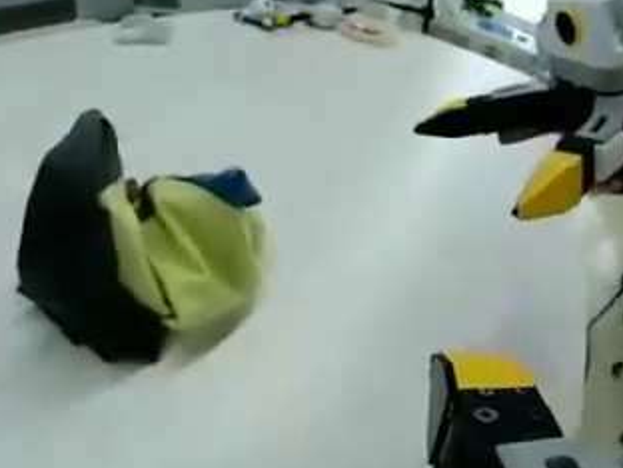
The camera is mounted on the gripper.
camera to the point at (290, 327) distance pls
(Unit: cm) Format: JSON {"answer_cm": 32.7}
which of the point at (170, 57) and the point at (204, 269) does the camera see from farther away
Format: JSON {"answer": "point at (170, 57)"}
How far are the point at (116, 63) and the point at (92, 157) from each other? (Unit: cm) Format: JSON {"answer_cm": 63.1}
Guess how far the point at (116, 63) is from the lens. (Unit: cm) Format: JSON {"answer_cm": 70.8}
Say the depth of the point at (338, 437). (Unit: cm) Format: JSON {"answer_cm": 26.2}
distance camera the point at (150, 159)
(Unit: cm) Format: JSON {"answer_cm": 46.3}
